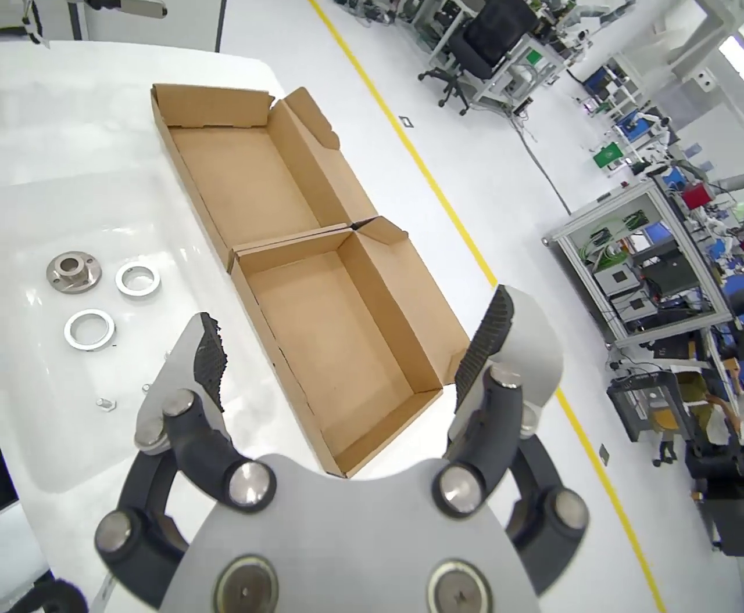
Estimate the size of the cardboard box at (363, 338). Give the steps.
Real span ≈ 32.9 cm
Edges: (313, 233), (406, 426)
Span in the image = √((406 − 313)² + (426 − 233)²) = 214 px
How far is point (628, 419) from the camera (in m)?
2.12
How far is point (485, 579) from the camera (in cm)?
4.4
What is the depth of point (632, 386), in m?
2.08
